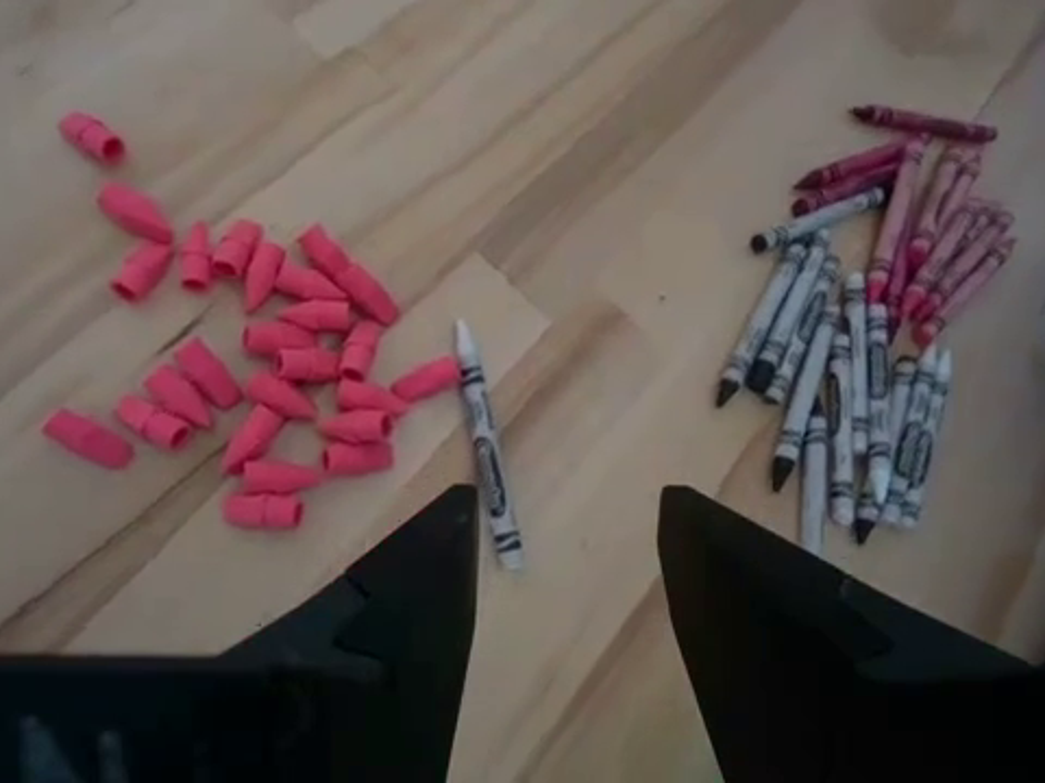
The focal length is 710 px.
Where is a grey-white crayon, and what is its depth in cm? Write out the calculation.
Location: (469, 357)
Edge pixels: (457, 323), (513, 569)
Size in pixels = √((513 - 457)² + (569 - 323)²) = 252 px
True size ≈ 9.3 cm
Distance from the camera = focal length × true size / size in pixels = 710 × 9.3 / 252 = 26.2 cm
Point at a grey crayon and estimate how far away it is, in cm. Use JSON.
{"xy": [856, 205], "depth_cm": 33.0}
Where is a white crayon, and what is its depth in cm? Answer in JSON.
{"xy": [856, 286], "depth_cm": 31.8}
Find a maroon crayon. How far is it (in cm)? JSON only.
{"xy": [880, 116], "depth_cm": 35.4}
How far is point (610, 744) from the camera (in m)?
0.246
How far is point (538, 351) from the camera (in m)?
0.275
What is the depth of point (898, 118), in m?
0.357
